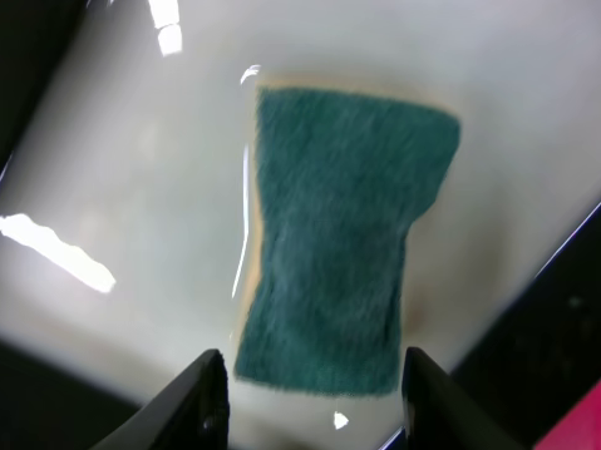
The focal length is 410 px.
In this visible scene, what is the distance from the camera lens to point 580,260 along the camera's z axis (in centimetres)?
13.4

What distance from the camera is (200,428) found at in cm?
7.8

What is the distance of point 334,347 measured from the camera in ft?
0.38

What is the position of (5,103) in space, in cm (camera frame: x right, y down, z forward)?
(-8.0, -3.3, 11.3)

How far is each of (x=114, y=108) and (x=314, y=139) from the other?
0.220 feet

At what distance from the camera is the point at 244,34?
0.12 metres

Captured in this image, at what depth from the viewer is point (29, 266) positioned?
5.43 inches

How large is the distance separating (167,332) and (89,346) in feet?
0.09

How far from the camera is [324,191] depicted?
10.2 centimetres

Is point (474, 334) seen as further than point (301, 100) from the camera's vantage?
Yes

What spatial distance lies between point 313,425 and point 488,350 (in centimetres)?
7.4

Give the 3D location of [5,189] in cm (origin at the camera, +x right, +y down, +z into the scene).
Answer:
(-9.2, -1.1, 13.0)

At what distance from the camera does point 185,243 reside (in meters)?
0.14

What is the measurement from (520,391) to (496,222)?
5.7 centimetres

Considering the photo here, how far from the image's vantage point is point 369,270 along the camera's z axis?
0.11 m

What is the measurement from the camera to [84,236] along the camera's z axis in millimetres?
136

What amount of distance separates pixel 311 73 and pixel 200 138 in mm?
40

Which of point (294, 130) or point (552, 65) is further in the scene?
point (552, 65)

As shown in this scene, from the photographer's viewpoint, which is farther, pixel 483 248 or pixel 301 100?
pixel 483 248

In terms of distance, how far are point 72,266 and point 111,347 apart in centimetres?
3.3

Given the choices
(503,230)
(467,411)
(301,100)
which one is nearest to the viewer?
(467,411)

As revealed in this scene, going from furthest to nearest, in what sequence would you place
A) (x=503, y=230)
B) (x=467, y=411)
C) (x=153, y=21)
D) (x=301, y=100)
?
(x=503, y=230), (x=153, y=21), (x=301, y=100), (x=467, y=411)

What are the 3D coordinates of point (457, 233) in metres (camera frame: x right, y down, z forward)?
(0.055, 0.003, 0.140)
